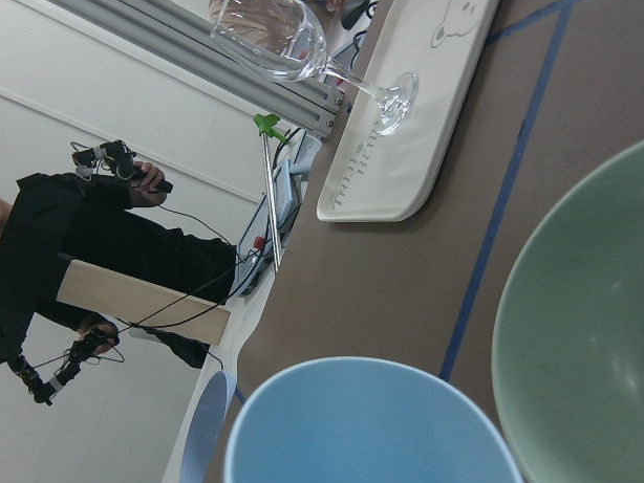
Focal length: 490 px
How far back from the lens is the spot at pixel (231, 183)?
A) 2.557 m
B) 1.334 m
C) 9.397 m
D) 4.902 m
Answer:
A
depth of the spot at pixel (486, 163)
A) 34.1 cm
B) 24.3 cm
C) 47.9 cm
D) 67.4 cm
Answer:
A
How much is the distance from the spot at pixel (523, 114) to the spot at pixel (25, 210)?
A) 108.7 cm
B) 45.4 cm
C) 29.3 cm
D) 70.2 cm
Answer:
A
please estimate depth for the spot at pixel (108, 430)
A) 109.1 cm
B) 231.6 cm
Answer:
B
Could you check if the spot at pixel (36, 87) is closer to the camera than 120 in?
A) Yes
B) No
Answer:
A
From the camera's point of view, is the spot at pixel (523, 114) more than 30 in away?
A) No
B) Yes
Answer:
A
